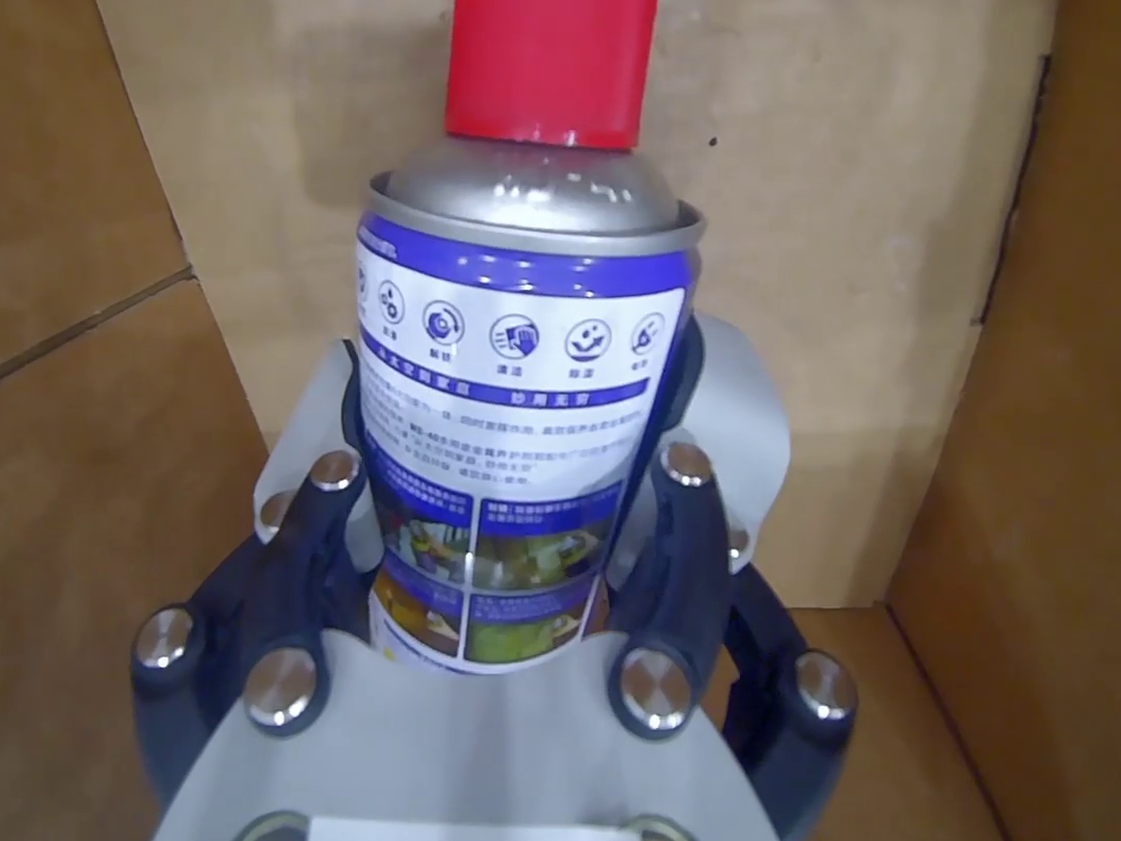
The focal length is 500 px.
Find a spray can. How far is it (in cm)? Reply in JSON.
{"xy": [528, 267], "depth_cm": 6.9}
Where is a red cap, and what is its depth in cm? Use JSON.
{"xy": [551, 34], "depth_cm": 6.9}
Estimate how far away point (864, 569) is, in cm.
16.8
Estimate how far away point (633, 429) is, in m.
0.086
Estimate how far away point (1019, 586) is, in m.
0.115
